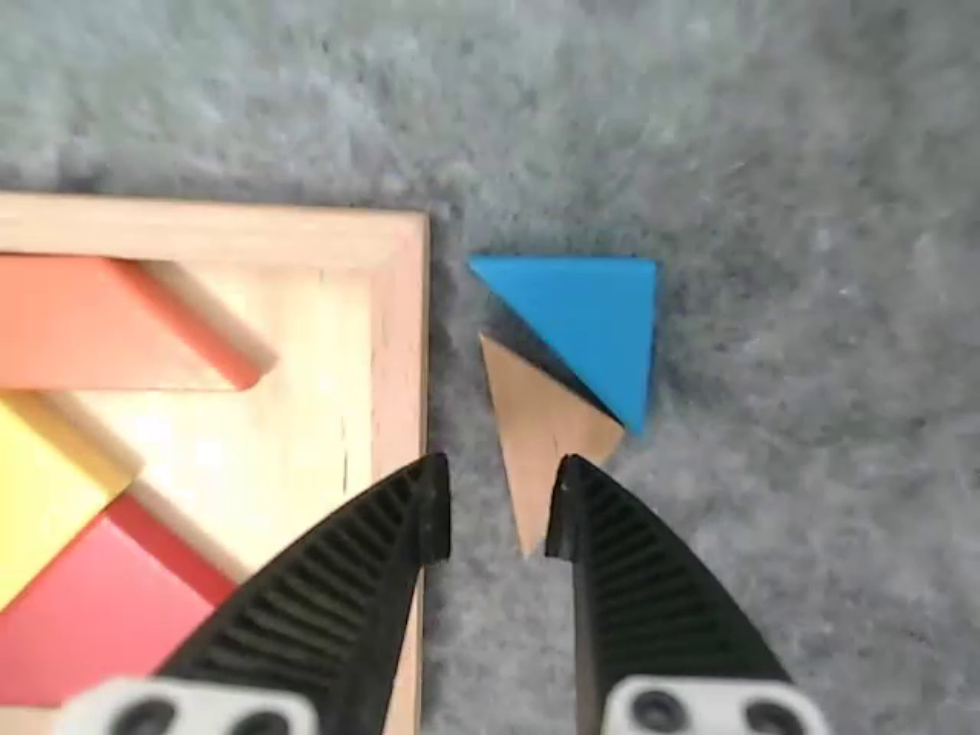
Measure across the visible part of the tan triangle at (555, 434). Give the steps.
Real size ≈ 2.4 cm
Opposite edges: (500, 445), (618, 423)
Size in the image = √((618 − 500)² + (445 − 423)²) = 120 px
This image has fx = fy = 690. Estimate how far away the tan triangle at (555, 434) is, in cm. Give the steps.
Depth = focal length × real size / size in the image = 690 × 2.4 / 120 = 13.8 cm
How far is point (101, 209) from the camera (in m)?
0.124
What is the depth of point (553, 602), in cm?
15.5
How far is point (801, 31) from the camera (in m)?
0.122
